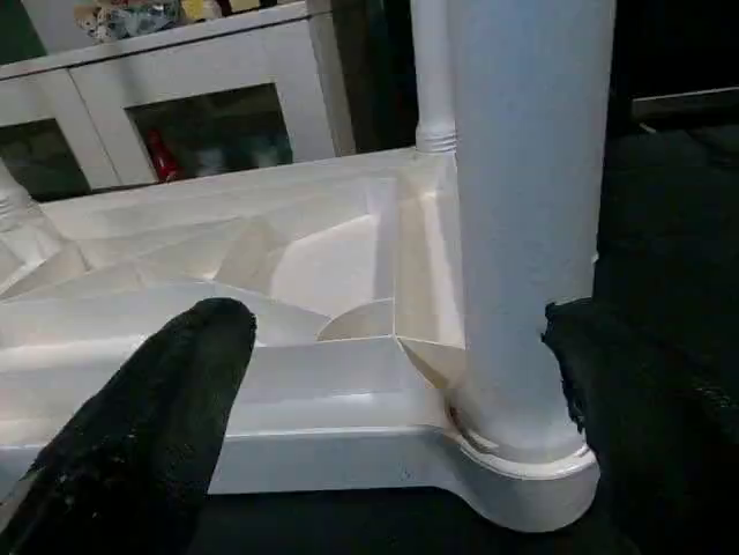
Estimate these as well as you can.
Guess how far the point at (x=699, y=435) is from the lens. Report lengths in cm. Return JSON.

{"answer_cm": 6.6}

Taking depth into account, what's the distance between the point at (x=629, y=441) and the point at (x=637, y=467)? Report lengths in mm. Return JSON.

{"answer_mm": 4}

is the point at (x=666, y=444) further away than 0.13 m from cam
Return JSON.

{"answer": false}

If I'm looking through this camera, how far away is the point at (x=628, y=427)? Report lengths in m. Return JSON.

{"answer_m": 0.077}

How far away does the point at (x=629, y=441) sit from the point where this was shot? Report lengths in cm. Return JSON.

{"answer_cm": 7.7}

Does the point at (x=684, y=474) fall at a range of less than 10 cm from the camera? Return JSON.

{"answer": true}

